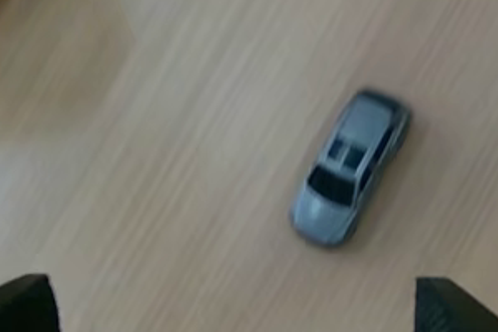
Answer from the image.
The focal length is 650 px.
Hit the car from its left side, as seen in the image: would it move toward the picture's middle? no
A puck slides from the car horizontally toward the right border of the image. Will it go over the image's central vertical line? no
